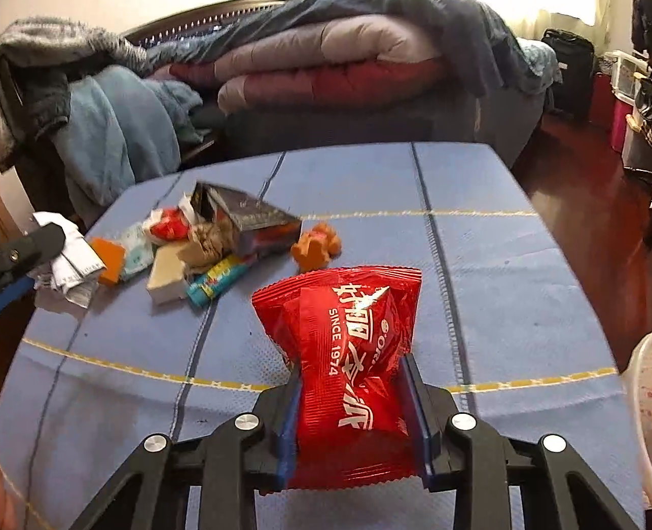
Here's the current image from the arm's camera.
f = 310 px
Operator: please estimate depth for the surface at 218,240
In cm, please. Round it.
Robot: 23cm.
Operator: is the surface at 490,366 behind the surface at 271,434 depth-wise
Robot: Yes.
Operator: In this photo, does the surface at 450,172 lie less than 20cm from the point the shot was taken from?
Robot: No.
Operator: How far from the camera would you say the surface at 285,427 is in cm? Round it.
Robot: 7cm.
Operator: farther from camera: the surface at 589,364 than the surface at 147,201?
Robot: No.
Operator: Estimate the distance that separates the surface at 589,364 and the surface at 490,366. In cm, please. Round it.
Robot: 7cm.
